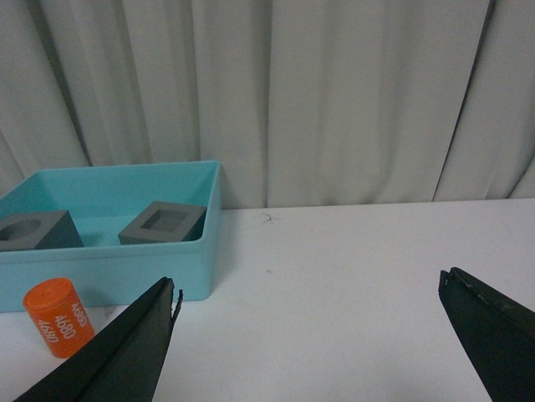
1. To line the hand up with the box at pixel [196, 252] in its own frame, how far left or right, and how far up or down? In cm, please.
Left 9.2 cm and down 17.2 cm
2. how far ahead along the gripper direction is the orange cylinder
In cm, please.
Around 15.9 cm
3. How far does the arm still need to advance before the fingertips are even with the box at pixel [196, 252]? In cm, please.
Around 23.2 cm
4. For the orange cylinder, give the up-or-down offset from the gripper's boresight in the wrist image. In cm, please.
Down 20.1 cm
